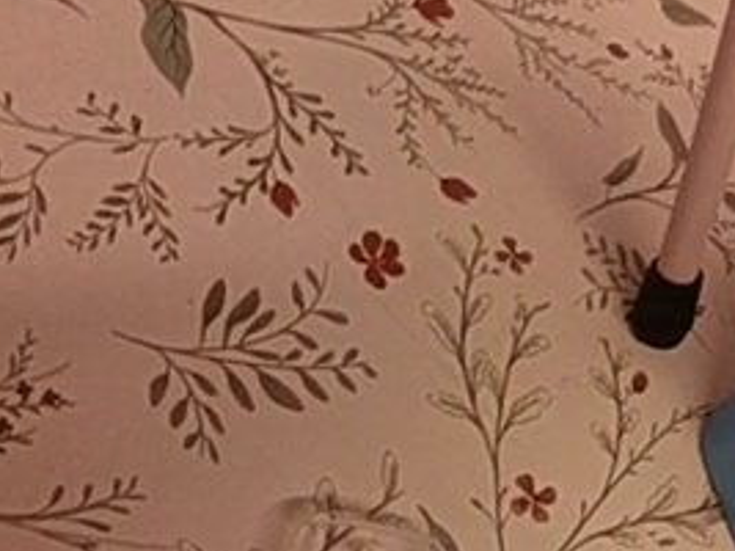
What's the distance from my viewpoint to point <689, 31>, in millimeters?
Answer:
376 mm
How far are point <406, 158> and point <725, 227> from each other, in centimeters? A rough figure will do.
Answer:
13 cm
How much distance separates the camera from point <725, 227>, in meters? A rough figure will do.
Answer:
0.33 m
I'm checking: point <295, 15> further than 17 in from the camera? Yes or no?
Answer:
no
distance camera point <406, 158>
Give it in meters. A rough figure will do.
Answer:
0.28 m
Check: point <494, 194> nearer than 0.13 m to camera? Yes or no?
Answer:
no
